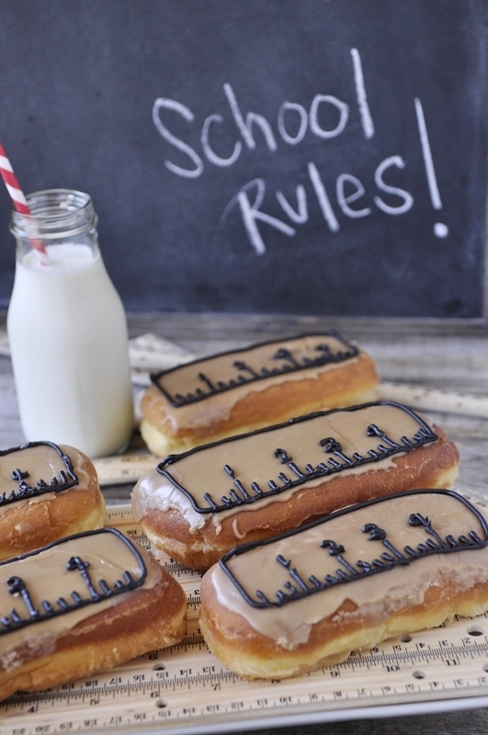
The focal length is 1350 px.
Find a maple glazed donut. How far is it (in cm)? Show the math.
Location: (286, 479)
Edge pixels: (134, 517), (443, 435)
Size in pixels = sqrt((443 - 134)^2 + (517 - 435)^2) = 320 px
True size ≈ 13.8 cm
Depth = focal length * true size / size in pixels = 1350 * 13.8 / 320 = 58.2 cm
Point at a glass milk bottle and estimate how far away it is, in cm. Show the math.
Location: (68, 329)
Edge pixels: (50, 189), (85, 452)
Size in pixels = sqrt((85 - 50)^2 + (452 - 189)^2) = 265 px
True size ≈ 12.7 cm
Depth = focal length * true size / size in pixels = 1350 * 12.7 / 265 = 64.7 cm
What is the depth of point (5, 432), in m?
0.701
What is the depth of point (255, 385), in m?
0.670
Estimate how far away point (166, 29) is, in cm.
74.0
